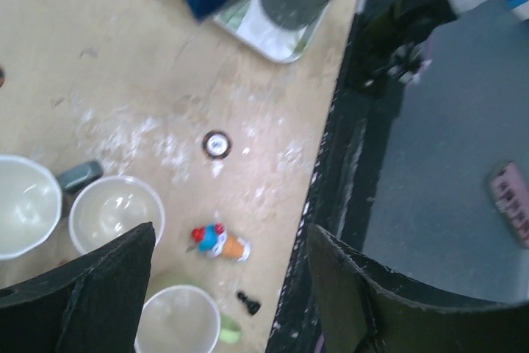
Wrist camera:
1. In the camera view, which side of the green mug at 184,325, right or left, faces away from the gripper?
Left
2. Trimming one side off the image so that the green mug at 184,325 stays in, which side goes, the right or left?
Right
